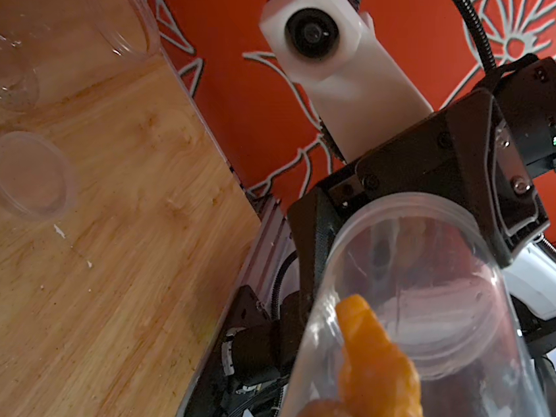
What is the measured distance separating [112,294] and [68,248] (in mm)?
51

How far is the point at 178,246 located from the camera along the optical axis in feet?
1.775

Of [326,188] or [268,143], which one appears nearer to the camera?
[326,188]

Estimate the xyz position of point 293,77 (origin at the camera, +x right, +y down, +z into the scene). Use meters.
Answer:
(0.010, -0.059, 0.223)

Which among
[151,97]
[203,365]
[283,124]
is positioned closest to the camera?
[203,365]

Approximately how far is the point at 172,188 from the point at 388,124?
0.374 metres

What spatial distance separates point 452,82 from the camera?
2.122 ft

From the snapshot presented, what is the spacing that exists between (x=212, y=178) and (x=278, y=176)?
0.173 meters

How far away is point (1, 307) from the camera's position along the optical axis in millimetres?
361

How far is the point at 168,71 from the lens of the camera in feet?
2.106

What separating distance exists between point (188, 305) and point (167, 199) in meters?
0.115

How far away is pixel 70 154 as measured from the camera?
454 millimetres

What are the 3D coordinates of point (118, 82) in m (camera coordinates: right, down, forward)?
(-0.157, -0.124, 0.544)

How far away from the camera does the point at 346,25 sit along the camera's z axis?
0.666ft

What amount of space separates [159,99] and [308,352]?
20.52 inches

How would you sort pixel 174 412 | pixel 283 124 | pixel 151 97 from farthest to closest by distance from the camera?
pixel 283 124 → pixel 151 97 → pixel 174 412

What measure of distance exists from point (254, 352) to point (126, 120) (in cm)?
27.0

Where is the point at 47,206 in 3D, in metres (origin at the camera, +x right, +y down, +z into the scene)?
(-0.172, 0.000, 0.417)

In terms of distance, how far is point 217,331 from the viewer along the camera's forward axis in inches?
21.71

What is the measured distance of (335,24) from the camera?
0.667 ft

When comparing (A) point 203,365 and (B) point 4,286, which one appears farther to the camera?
(A) point 203,365

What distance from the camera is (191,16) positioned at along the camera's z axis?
27.76 inches

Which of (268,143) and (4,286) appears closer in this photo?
(4,286)
